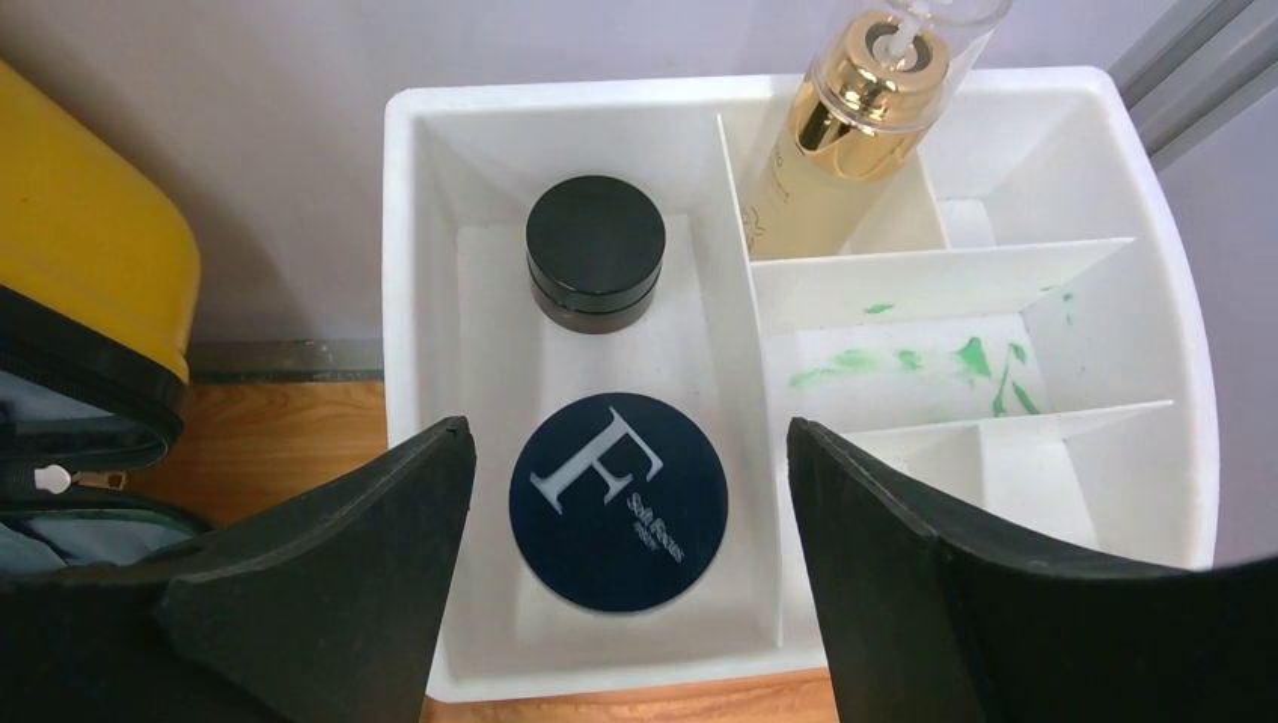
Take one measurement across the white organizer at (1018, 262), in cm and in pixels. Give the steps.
Actual span ≈ 22.9 cm
Edge pixels: (388, 399), (1204, 336)
Apparent span = √((1204 − 388)² + (399 − 336)²) = 818 px
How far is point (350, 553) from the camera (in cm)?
8.6
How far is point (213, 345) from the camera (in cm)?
43.9
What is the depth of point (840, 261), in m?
0.190
